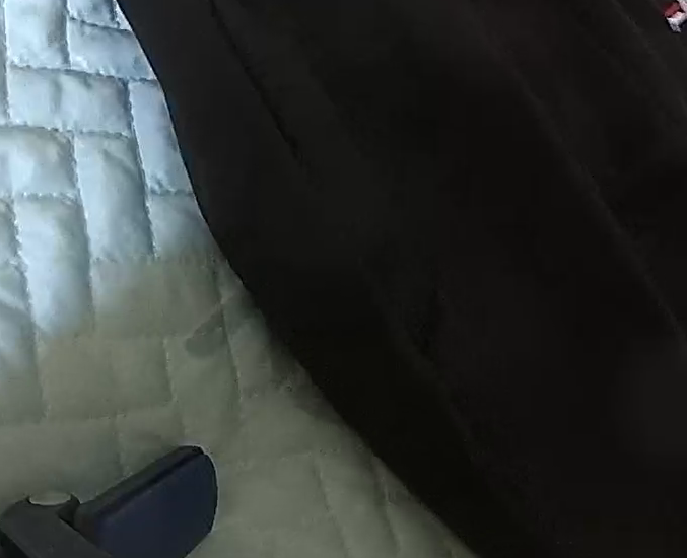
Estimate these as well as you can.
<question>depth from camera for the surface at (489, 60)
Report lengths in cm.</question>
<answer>around 19.8 cm</answer>
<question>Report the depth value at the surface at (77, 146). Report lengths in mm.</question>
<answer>around 158 mm</answer>
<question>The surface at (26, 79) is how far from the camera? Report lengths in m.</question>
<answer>around 0.154 m</answer>
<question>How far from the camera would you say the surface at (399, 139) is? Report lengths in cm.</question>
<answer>around 18.2 cm</answer>
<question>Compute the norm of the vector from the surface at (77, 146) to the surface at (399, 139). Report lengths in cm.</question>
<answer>around 7.6 cm</answer>
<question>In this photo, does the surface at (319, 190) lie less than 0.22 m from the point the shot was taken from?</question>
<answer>yes</answer>
